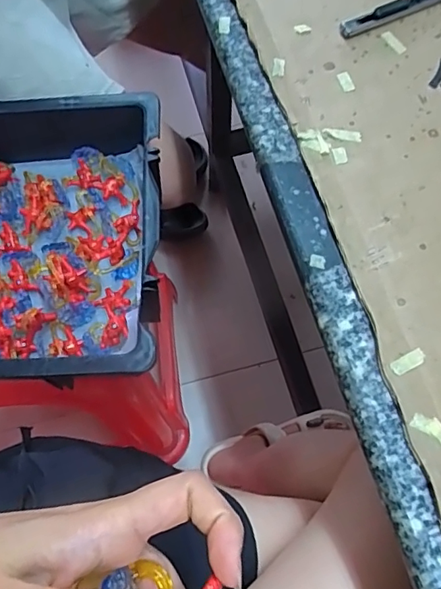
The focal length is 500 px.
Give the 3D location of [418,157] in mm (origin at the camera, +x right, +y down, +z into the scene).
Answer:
(121, -84, 321)

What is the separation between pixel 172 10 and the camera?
909 mm

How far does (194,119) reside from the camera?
121.8 centimetres

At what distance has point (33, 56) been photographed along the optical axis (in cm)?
60.6

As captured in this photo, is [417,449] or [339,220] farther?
[339,220]

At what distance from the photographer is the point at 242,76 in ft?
1.183

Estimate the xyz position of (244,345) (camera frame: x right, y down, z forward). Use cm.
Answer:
(4.8, 10.5, 104.6)

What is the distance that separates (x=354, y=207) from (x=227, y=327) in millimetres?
774

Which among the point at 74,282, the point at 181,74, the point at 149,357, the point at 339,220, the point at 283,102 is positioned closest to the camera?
the point at 339,220

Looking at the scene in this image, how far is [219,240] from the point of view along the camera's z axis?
112.0 cm

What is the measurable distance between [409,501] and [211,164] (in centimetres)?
96.1

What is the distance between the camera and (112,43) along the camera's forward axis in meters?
0.915

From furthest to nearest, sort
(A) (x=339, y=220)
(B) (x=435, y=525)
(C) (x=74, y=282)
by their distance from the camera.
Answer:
1. (C) (x=74, y=282)
2. (A) (x=339, y=220)
3. (B) (x=435, y=525)

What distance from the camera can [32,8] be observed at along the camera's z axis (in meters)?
0.619

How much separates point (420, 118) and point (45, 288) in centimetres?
38.0

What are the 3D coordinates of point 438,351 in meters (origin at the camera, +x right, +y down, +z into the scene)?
(0.113, 0.030, 0.269)

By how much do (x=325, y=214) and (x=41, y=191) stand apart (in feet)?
1.282

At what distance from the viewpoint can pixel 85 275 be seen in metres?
0.536

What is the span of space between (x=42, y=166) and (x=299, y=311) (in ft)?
2.055

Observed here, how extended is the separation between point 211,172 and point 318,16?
0.774 metres

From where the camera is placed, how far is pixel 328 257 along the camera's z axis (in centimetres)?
30.0

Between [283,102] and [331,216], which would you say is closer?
[331,216]

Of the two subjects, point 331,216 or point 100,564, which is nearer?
point 100,564
